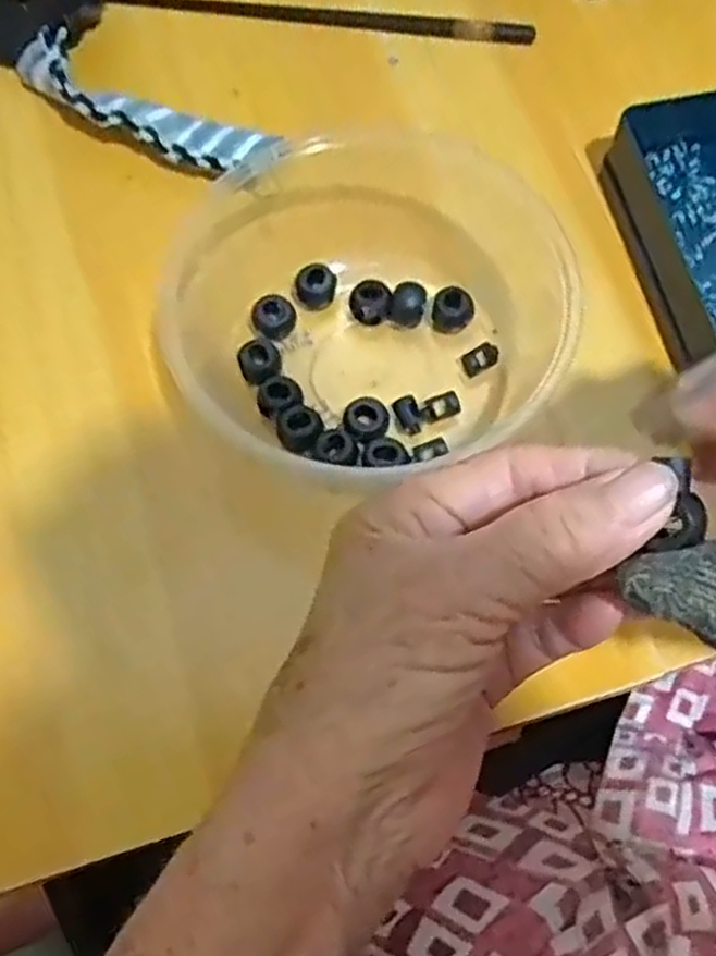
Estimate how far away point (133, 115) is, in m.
0.367
